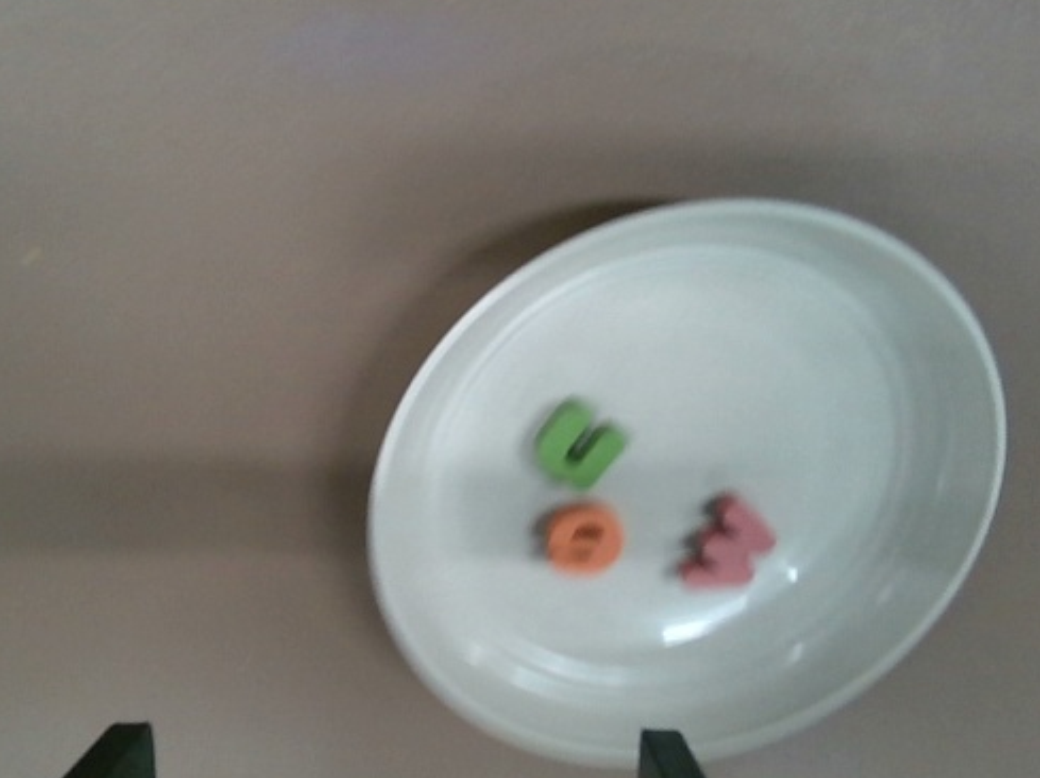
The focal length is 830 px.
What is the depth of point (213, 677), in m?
0.299
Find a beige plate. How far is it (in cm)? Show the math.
Pixel: (877, 339)
Edges: (413, 666), (961, 300)
Apparent size = sqrt((961 - 413)**2 + (666 - 300)**2) = 659 px
Actual size ~ 19.7 cm
Distance from the camera = focal length * actual size / apparent size = 830 * 19.7 / 659 = 24.8 cm
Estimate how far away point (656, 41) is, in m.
0.219
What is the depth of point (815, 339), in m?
0.248
